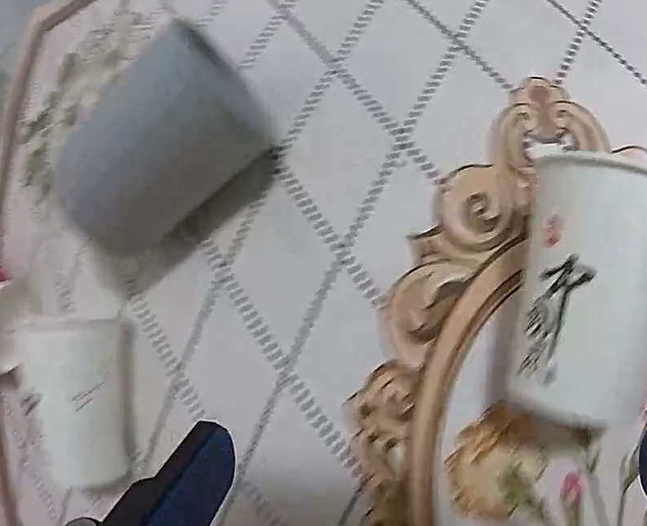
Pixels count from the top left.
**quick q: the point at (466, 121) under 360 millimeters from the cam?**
yes

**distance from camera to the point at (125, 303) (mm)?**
280 millimeters or so.

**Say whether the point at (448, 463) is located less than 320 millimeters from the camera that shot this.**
yes

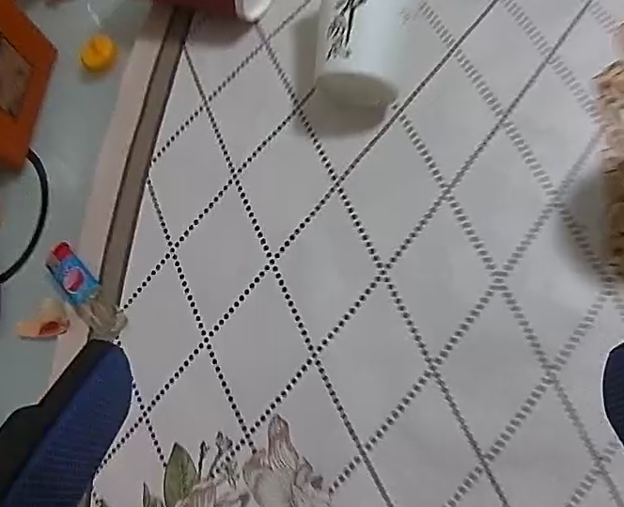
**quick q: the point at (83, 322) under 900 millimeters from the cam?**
yes

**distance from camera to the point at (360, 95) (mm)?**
356 millimeters or so.

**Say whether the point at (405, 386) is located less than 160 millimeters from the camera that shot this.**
no

